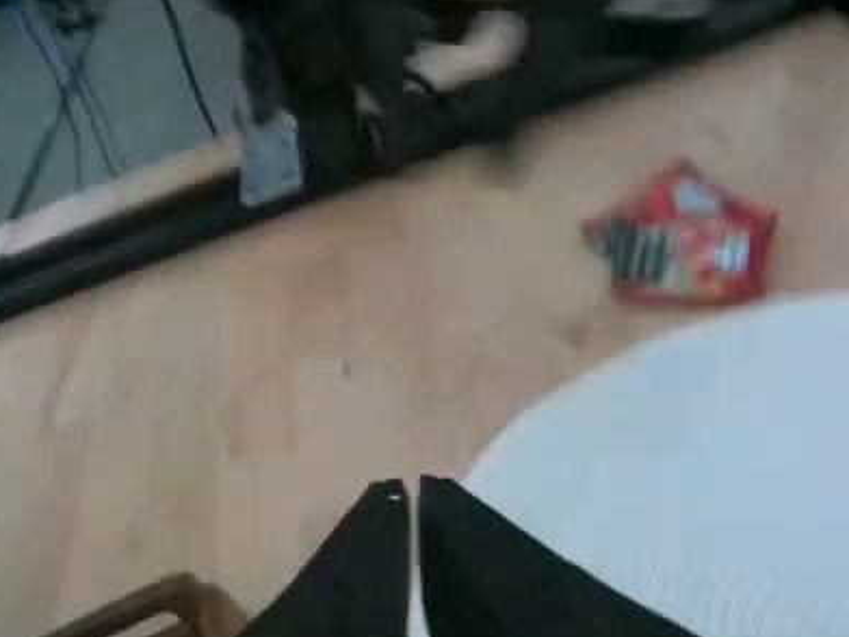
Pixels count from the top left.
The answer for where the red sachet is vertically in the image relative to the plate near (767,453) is up.
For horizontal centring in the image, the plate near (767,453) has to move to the left.
